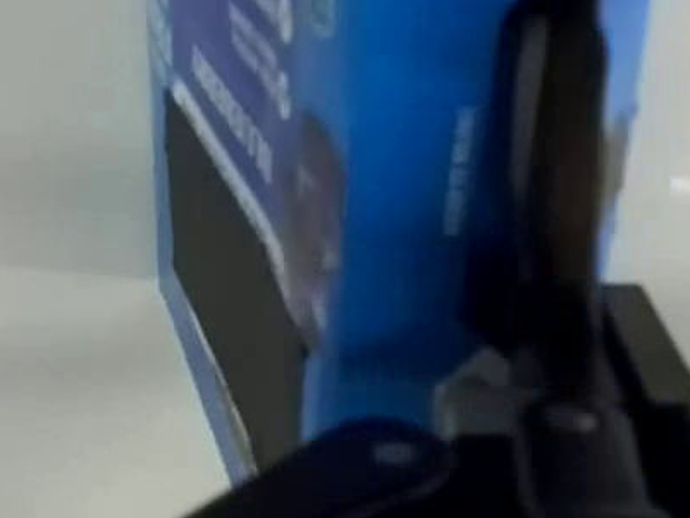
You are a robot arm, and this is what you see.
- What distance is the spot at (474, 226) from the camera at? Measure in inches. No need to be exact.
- Roughly 6 in.
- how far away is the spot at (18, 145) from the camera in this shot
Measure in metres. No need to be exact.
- The spot at (18, 145) sits about 0.30 m away.
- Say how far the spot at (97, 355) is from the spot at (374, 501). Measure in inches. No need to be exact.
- Approximately 9 in.
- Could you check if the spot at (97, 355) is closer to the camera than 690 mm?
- yes
